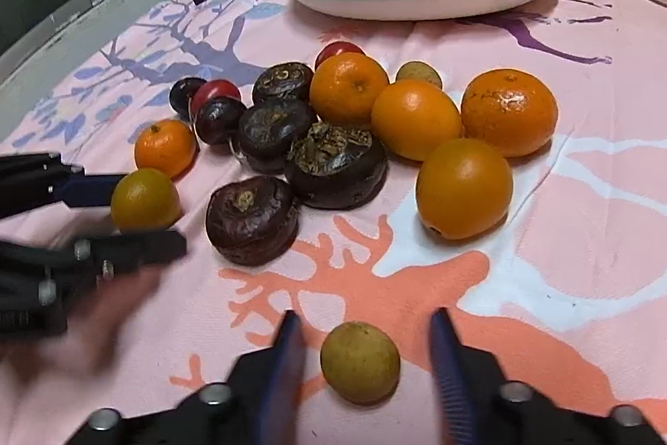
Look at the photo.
Determine whether the small tan longan at pixel (360, 362) is narrower than 3.6 cm.
Yes.
What's the depth to the small tan longan at pixel (360, 362), in cm? No need to be exact.
Roughly 10 cm.
